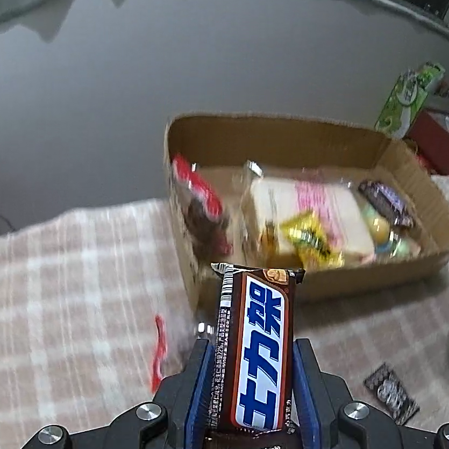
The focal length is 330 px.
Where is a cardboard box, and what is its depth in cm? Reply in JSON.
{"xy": [218, 142], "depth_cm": 29.6}
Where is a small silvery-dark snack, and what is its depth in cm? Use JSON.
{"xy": [382, 382], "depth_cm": 22.8}
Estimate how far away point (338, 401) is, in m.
0.09
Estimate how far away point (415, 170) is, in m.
0.32
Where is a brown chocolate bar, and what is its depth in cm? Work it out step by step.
Position in the image: (251, 385)
Opposite edges: (215, 348), (292, 350)
Apparent span = √((292 − 215)² + (350 − 348)²) = 77 px
Physical span ≈ 2.6 cm
Distance from the camera = focal length × physical span ÷ apparent span = 330 × 2.6 ÷ 77 = 11.1 cm
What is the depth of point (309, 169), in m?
0.35
